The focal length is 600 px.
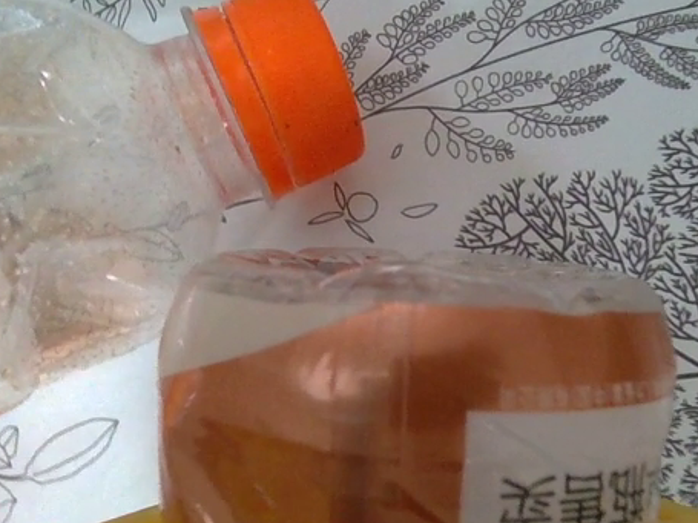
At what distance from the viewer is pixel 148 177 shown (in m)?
0.09

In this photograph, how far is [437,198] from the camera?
11.2 centimetres

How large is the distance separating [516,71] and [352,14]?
0.03 m

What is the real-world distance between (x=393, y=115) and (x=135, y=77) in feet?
0.16

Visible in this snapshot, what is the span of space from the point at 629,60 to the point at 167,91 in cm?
8.3

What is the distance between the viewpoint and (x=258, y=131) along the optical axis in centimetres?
8.8

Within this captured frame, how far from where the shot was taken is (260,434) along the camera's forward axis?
0.178 feet

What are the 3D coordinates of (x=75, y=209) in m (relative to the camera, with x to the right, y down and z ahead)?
(-0.036, -0.007, 0.081)

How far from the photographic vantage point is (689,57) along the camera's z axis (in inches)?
4.30

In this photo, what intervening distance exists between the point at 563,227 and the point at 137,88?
0.07 meters

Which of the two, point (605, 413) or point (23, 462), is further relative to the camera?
point (23, 462)

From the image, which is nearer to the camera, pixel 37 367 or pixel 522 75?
pixel 37 367

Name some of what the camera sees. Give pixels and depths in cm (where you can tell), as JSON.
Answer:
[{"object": "brown-labelled bottle", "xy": [410, 460], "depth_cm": 4.9}, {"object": "orange-capped clear bottle", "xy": [72, 215]}]

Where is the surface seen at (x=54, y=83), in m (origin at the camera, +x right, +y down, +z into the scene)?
(-0.039, -0.023, 0.082)

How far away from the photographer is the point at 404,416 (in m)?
0.05

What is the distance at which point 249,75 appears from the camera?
0.09 metres

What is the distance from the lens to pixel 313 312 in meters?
0.05

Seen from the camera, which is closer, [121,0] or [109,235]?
[109,235]
